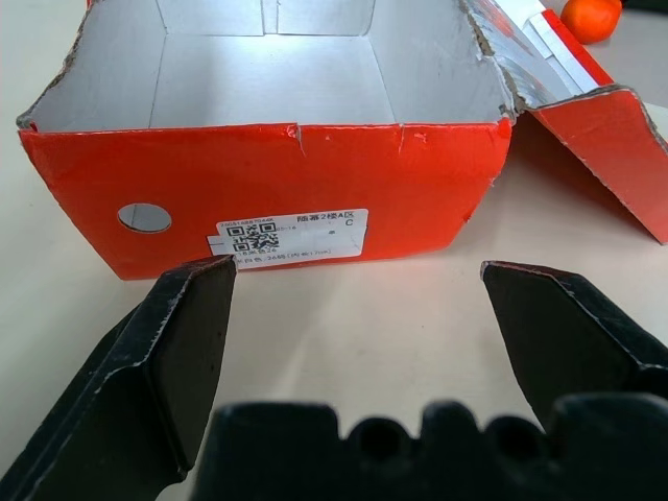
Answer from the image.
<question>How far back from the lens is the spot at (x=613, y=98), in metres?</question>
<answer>0.132 m</answer>
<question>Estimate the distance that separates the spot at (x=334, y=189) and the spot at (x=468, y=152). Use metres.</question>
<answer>0.044 m</answer>
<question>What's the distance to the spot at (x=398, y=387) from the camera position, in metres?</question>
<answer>0.142 m</answer>
